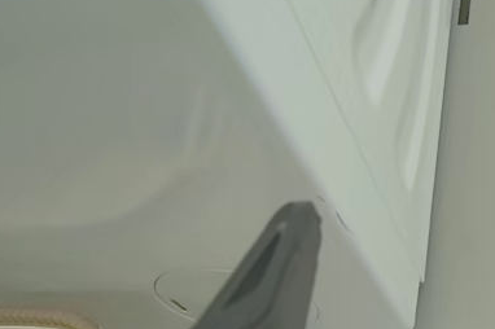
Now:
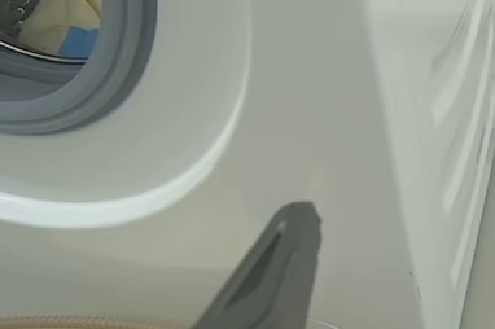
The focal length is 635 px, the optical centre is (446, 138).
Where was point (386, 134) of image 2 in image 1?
[200, 2]
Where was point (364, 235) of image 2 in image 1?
[236, 160]
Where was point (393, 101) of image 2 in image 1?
out of view
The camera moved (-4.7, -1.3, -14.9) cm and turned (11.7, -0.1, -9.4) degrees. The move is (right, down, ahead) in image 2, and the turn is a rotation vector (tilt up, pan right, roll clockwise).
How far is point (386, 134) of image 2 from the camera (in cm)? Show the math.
Same point in image 1: (200, 2)
Lens distortion: small
With the camera's turn undone = (200, 2) rotated by (-11.7, 0.1, 9.4) degrees = (223, 96)
Parallax in x = 223 - 386 = -163 px
Pixels from centre = 223 - 446 = -223 px
Depth = (focal length × move right - pixels from centre × move ahead) / parallax = (635 × (-4.7) - (-223) × (-14.9)) / (-163) = (-2984.5 - 3322.7) / (-163) = -6307.2 / (-163) = 38.7 cm
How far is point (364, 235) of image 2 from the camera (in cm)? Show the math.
Same point in image 1: (236, 160)
Lens distortion: small
With the camera's turn undone = (236, 160) rotated by (-11.7, 0.1, 9.4) degrees = (221, 256)
Parallax in x = 221 - 364 = -143 px
Pixels from centre = 221 - 446 = -225 px
Depth = (focal length × move right - pixels from centre × move ahead) / parallax = (635 × (-4.7) - (-225) × (-14.9)) / (-143) = (-2984.5 - 3352.5) / (-143) = -6337 / (-143) = 44.3 cm
